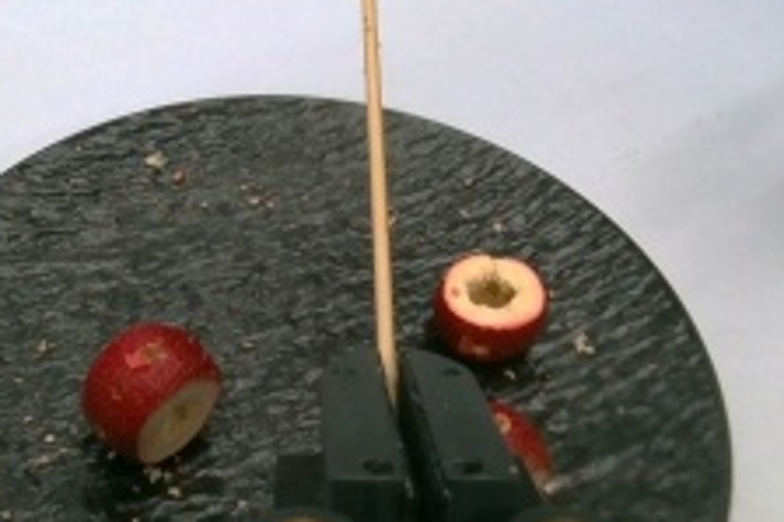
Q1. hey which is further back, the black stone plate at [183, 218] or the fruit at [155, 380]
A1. The black stone plate is farther.

